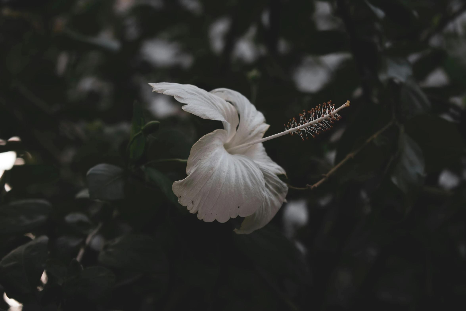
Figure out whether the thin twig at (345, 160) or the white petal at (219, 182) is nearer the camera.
the white petal
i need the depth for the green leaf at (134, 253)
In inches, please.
approx. 10.8 in
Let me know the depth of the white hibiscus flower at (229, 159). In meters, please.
approx. 0.245 m
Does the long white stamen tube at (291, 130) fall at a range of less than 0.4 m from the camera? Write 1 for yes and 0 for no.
1
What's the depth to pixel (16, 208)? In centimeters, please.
approx. 28.8 cm
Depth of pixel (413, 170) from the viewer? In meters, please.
approx. 0.279 m
